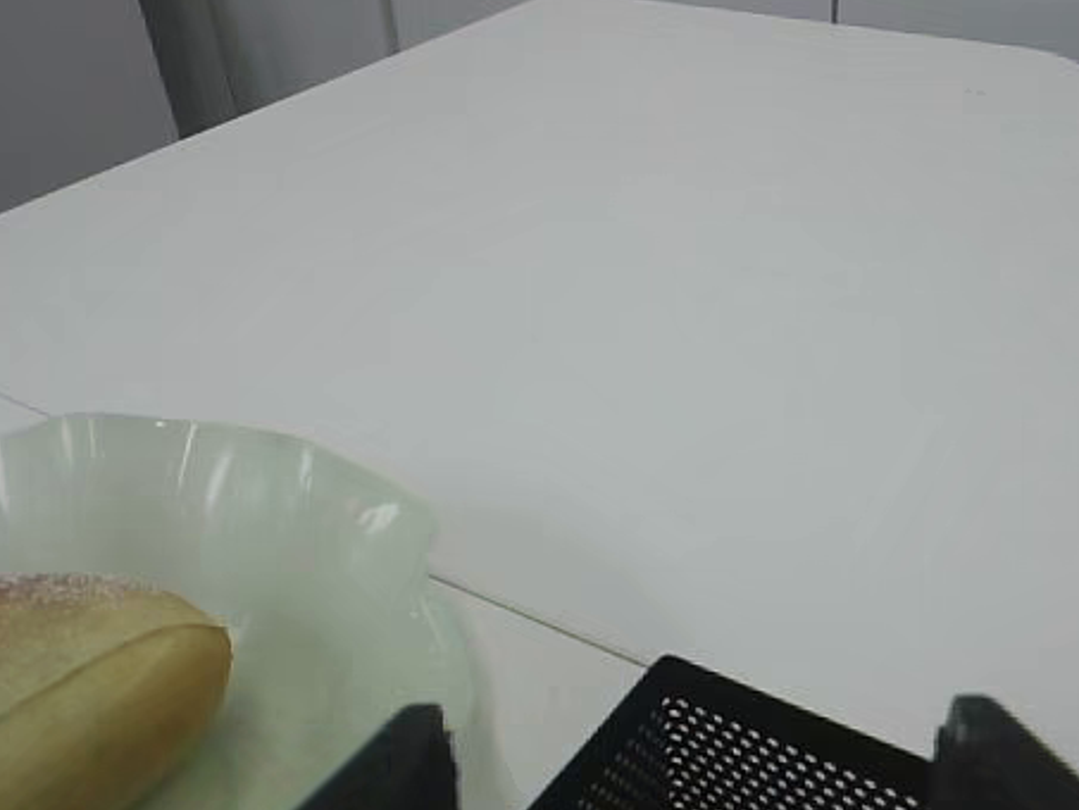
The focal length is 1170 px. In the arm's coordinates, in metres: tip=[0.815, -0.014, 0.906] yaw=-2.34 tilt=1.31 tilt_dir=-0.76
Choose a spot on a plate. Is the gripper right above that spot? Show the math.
Plate: at (291, 520)
Where the gripper would land: below the picture
Gap right in the picture ≈ -0.110 m
Gap up in the picture ≈ 0.177 m
Picture right, in the arm's axes = (cos(yaw), sin(yaw)) = (cos(-2.34), sin(-2.34)) = (-0.696, -0.718)
Picture up, in the arm's axes = (-sin(yaw), cos(yaw)) = (0.718, -0.696)
Move = gap right × picture right + gap up × picture up = -0.110 × (-0.696, -0.718) + 0.177 × (0.718, -0.696) = (0.204, -0.044) m
Target = tip + move = (0.815, -0.014) + (0.204, -0.044) = (1.019, -0.058) m
Distance to move = √(0.204² + (-0.044)²) = 0.209 m
Lined up (within 0.02 m)? 0.209 ≥ 0.02, so no
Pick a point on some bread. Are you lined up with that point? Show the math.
Bread: at (53, 723)
Where the gripper would land: below the picture
Gap right in the picture ≈ -0.139 m
Gap up in the picture ≈ 0.093 m
Picture right, in the arm's axes = (cos(yaw), sin(yaw)) = (cos(-2.34), sin(-2.34)) = (-0.696, -0.718)
Picture up, in the arm's axes = (-sin(yaw), cos(yaw)) = (0.718, -0.696)
Move = gap right × picture right + gap up × picture up = -0.139 × (-0.696, -0.718) + 0.093 × (0.718, -0.696) = (0.164, 0.035) m
Target = tip + move = (0.815, -0.014) + (0.164, 0.035) = (0.979, 0.021) m
Distance to move = √(0.164² + 0.035²) = 0.168 m
Lined up (within 0.02 m)? 0.168 ≥ 0.02, so no
